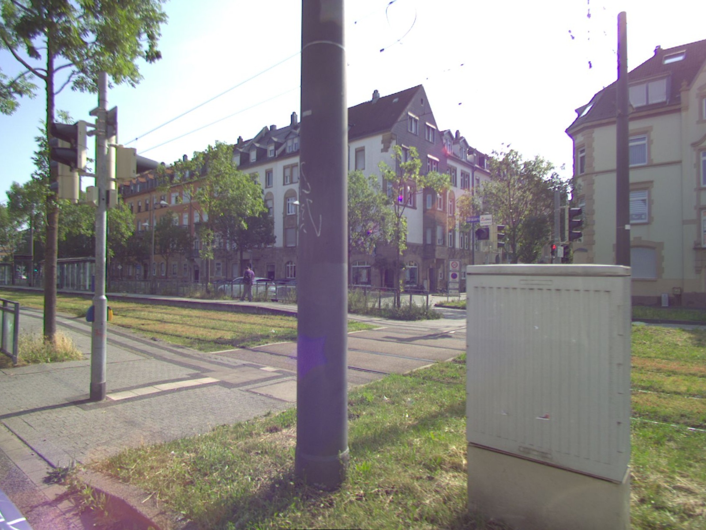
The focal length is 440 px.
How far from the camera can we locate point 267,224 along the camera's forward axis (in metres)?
40.6

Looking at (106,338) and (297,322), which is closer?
(106,338)

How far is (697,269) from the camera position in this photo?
27.2m

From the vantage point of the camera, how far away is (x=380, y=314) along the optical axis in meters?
16.6

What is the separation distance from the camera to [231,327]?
43.1 ft

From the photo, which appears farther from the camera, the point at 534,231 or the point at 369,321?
the point at 534,231

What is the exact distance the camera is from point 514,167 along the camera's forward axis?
982 inches

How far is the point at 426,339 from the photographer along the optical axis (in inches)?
435

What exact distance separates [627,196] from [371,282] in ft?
101

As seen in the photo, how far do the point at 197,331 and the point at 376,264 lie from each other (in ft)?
98.6

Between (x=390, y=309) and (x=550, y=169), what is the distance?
14.0 metres

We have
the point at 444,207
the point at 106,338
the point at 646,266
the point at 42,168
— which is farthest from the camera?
the point at 444,207

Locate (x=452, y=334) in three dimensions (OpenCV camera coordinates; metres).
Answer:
(2.68, 1.83, 12.12)

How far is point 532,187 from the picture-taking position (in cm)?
2404

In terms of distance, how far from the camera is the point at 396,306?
16707 mm

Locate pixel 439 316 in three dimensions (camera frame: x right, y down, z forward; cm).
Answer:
(309, 178, 1604)

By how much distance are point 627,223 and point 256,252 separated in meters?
44.7

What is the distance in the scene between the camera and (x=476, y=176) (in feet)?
184

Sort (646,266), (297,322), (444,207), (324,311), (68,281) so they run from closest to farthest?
(646,266) → (297,322) → (324,311) → (68,281) → (444,207)

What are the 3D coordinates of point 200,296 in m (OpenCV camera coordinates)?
(-8.27, 1.67, 23.44)

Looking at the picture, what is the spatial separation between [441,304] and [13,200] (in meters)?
37.9

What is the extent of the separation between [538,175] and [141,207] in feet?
218

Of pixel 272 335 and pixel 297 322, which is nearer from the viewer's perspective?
pixel 272 335
